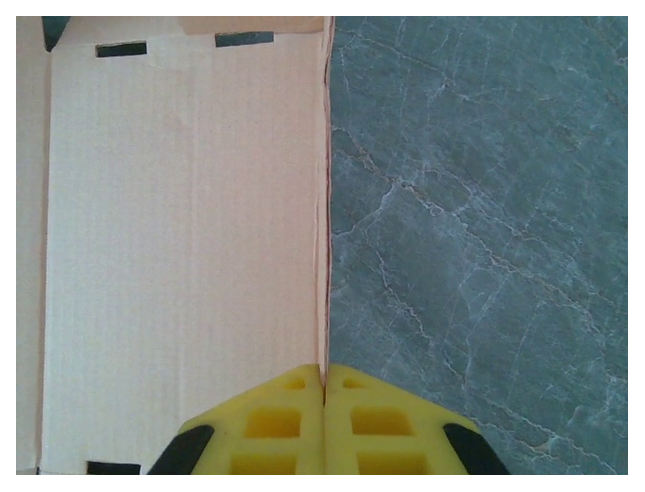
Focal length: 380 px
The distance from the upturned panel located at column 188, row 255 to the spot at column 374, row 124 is 10.7 cm.
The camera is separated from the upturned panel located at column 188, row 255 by 12.3 cm.
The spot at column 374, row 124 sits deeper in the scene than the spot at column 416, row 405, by 10.8 cm.
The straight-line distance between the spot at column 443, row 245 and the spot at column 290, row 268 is 8.9 cm.
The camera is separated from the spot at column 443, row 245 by 17.6 cm.
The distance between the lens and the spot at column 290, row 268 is 11.9 cm.
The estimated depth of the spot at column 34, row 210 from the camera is 12.8 cm.
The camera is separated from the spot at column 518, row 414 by 17.2 cm.
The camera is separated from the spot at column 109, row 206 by 12.6 cm.
